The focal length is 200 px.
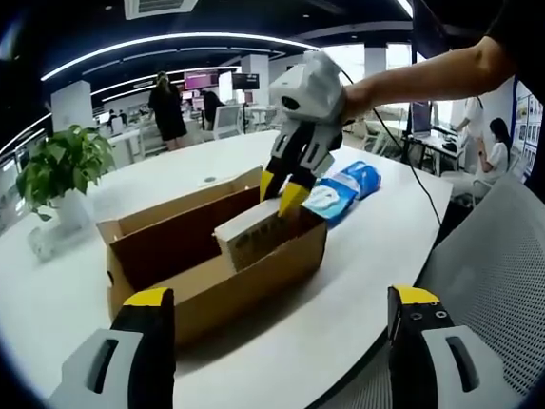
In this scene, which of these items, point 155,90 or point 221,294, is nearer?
point 221,294

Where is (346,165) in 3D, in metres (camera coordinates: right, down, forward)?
(0.271, -0.141, 0.694)

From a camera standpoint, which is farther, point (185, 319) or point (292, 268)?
point (292, 268)

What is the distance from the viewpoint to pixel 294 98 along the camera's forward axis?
0.192m

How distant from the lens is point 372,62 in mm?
3780

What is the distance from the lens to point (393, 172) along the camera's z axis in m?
0.633

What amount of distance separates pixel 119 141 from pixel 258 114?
94.34 inches

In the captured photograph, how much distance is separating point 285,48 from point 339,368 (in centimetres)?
726.6

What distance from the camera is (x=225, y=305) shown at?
19.8 centimetres

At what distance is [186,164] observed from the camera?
790 mm

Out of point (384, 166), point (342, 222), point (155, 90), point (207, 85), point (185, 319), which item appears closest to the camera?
point (185, 319)

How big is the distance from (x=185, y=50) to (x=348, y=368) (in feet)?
20.494

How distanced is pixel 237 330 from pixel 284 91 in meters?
0.284

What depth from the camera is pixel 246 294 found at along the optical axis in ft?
0.691

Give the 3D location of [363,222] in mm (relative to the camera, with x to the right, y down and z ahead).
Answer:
(194, 38, 397)

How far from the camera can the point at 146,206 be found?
1.615 feet

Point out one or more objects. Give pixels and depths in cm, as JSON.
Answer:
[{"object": "table", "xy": [370, 252], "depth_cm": 31.8}, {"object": "blue-white pack", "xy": [343, 186], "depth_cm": 47.2}, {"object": "small box", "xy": [248, 236], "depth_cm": 22.5}]

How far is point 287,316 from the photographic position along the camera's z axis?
0.758 ft
